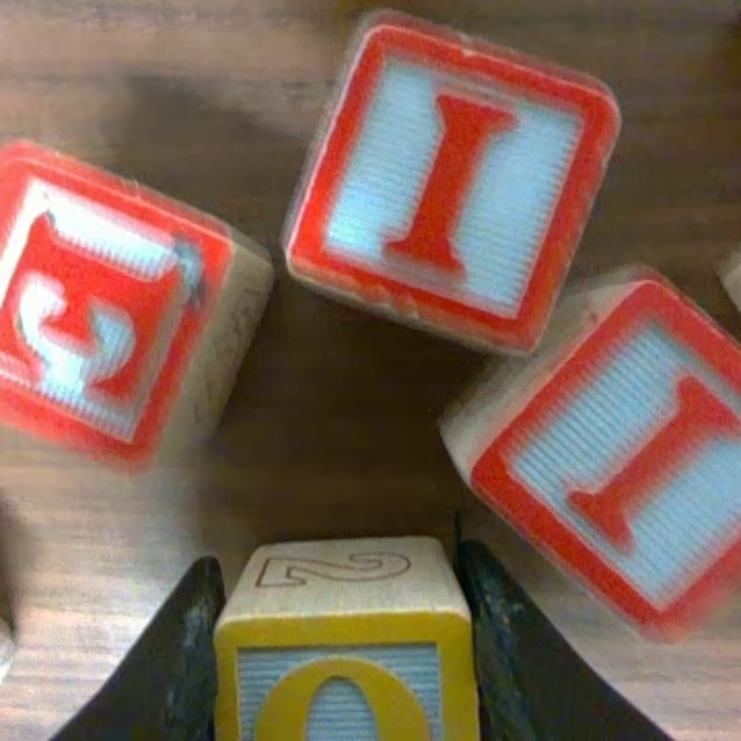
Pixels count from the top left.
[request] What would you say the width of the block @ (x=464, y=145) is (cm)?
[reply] 3.0
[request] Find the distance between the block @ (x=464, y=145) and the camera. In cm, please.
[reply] 7.1
